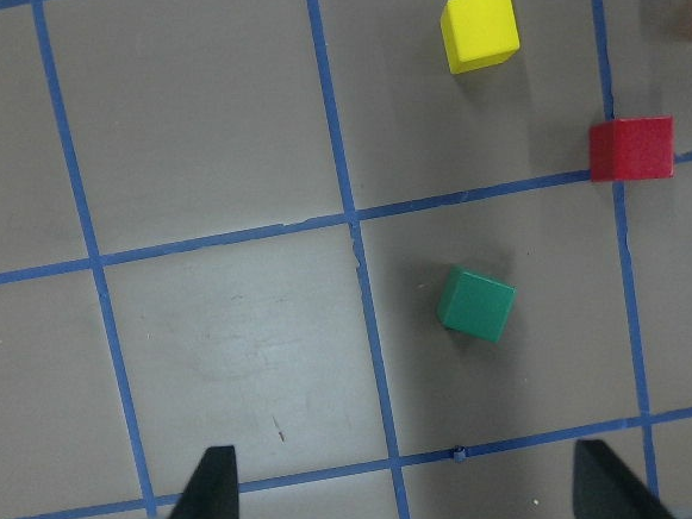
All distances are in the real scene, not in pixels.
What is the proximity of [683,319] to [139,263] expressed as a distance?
50.7 cm

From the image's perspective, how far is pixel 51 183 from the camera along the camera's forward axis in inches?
19.95

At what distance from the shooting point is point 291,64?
0.482 m

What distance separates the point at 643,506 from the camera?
10.9 cm

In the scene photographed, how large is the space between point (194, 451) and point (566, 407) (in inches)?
14.19

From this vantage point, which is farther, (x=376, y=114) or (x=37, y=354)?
(x=37, y=354)

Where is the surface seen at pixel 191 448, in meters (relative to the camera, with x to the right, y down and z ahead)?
(-0.149, 0.182, 0.545)

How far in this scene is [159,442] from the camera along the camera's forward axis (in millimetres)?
545

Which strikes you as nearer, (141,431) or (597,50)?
(597,50)

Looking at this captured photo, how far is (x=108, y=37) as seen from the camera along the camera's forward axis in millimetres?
482

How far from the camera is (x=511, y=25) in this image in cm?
42.8

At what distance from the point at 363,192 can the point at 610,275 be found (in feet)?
0.786

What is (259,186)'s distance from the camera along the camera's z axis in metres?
0.502

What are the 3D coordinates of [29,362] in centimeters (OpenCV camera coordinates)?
(-29.9, 9.7, 53.7)

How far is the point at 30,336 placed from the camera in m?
0.532

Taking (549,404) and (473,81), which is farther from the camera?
(549,404)

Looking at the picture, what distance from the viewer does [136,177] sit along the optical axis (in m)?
0.504

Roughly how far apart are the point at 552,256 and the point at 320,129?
23.9 cm

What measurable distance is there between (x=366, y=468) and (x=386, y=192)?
26.6cm

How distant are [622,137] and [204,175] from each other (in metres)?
0.354

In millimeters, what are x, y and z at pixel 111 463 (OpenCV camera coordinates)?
(-228, 199, 552)
